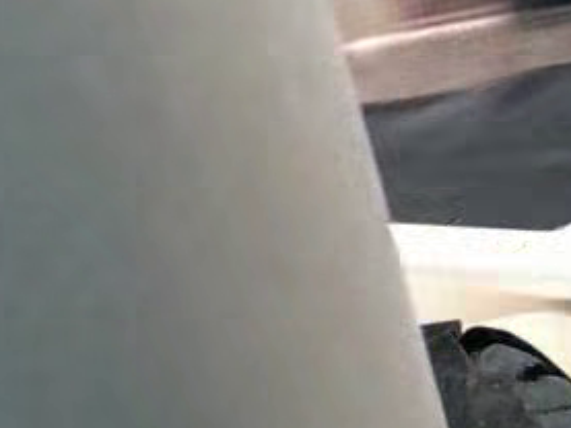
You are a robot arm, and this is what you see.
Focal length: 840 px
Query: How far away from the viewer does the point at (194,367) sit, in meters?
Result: Its depth is about 0.055 meters.
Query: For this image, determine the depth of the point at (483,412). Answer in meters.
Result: Roughly 0.082 meters from the viewpoint.
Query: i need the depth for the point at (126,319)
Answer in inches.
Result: The camera is 2.1 inches from the point at (126,319).
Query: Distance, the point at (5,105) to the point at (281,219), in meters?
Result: The distance is about 0.020 meters.
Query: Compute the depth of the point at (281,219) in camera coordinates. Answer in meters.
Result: 0.058 meters.
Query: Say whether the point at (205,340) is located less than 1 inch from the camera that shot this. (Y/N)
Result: N
